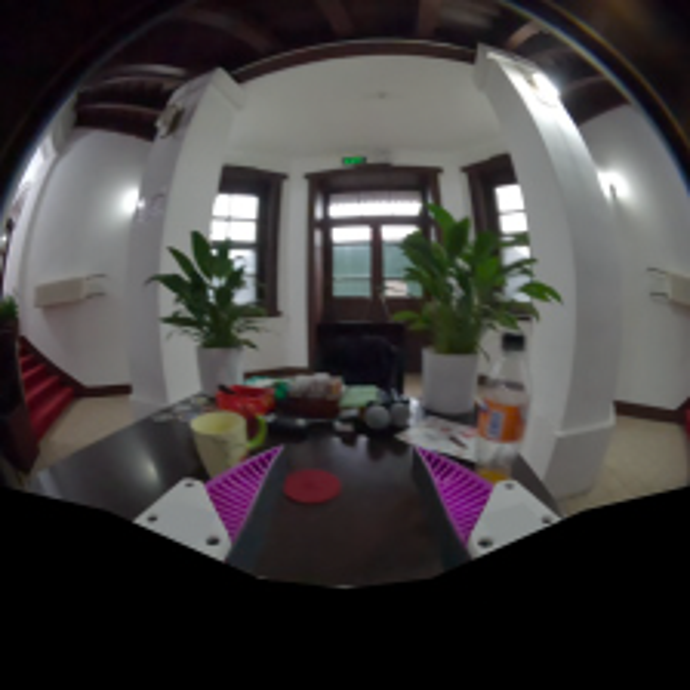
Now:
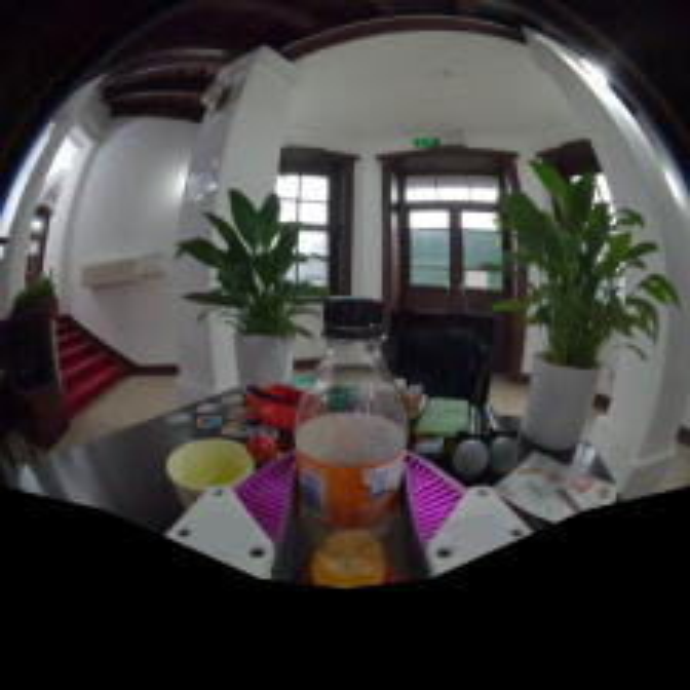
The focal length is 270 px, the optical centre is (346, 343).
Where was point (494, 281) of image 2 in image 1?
[414, 290]
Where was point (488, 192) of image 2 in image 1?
[410, 206]
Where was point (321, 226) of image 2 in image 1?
[250, 244]
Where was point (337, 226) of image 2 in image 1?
[265, 243]
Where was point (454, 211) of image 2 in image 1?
[375, 225]
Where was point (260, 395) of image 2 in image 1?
[226, 392]
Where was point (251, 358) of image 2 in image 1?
[212, 367]
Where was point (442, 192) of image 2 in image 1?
[365, 208]
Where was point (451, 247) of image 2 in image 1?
[372, 260]
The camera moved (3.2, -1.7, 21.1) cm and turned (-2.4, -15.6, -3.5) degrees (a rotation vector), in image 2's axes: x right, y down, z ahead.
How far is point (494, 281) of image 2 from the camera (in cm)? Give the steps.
Match in image 1: (414, 290)
Lens distortion: too large to triangulate
Depth by eye ≈ 307.1 cm
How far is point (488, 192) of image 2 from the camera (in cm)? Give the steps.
Match in image 1: (410, 206)
Lens distortion: too large to triangulate
Depth by eye ≈ 287.7 cm
